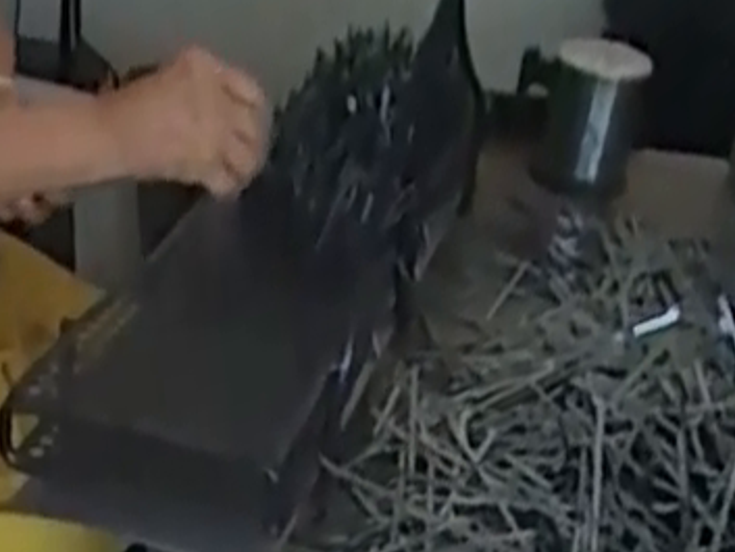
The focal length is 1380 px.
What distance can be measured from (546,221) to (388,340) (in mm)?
277

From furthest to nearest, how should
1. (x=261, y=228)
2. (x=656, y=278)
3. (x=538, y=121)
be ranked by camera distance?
(x=538, y=121)
(x=656, y=278)
(x=261, y=228)

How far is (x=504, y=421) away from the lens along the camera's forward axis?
0.842 meters

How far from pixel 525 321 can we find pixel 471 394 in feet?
0.336

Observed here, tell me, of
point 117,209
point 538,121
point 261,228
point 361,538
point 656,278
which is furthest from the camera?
point 538,121

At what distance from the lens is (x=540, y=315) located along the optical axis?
964mm

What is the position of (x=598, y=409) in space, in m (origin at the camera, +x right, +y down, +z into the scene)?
(0.135, 0.078, 0.820)

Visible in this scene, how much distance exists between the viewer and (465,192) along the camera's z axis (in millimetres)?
1089

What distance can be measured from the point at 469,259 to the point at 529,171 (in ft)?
0.428

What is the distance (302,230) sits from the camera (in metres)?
0.840

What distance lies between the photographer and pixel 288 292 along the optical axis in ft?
2.771

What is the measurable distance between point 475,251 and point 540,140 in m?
0.115

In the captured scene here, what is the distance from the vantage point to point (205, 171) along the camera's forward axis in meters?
0.812

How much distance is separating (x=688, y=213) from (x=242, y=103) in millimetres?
517

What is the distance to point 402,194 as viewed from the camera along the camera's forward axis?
851 mm

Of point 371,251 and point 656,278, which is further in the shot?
point 656,278

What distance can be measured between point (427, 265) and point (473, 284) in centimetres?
4.7

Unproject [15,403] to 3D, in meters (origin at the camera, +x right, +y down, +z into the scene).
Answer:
(-0.173, 0.062, 0.667)

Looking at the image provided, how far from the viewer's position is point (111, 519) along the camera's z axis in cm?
73.8

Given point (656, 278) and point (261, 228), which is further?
point (656, 278)

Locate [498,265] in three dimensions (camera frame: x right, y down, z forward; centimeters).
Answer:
(9.9, -0.8, 105.9)

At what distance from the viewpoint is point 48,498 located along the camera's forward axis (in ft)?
2.368

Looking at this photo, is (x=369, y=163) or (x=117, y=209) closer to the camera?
(x=369, y=163)
